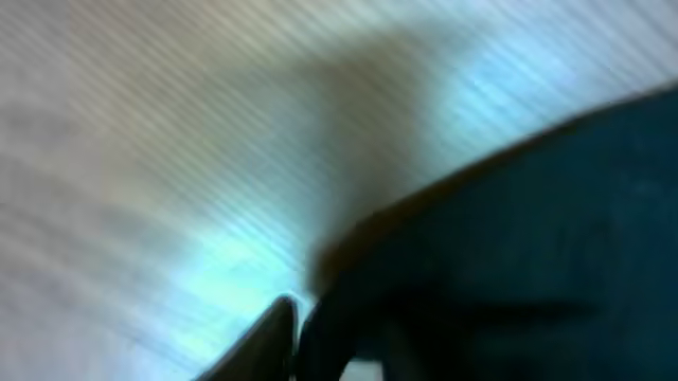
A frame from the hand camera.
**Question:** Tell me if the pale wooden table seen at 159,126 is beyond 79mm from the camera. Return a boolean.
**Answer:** True

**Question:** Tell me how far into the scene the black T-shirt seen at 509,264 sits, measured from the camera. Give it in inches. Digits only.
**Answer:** 3.7

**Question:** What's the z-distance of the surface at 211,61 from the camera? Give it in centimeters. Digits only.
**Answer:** 9.5

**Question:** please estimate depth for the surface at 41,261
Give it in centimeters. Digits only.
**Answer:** 11.6

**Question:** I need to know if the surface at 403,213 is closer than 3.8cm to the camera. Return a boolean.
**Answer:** False

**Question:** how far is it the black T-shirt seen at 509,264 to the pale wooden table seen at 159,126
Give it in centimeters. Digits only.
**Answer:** 10.7

